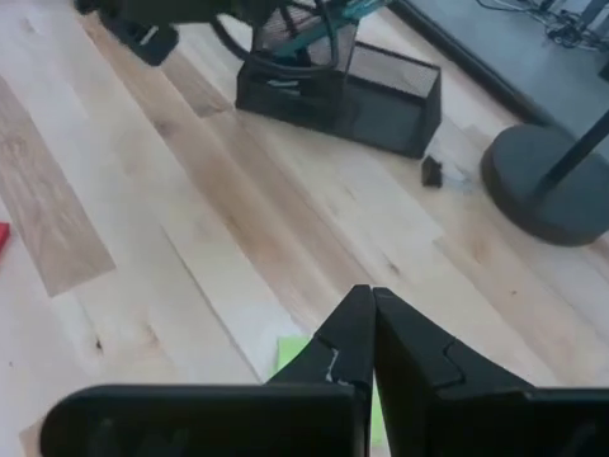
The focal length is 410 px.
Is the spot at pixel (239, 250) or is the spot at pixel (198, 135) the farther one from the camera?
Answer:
The spot at pixel (198, 135)
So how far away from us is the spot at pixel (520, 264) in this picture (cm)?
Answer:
38.3 centimetres
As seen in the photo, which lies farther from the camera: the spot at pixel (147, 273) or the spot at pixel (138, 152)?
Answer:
The spot at pixel (138, 152)
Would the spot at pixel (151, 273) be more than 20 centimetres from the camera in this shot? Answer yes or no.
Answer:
Yes
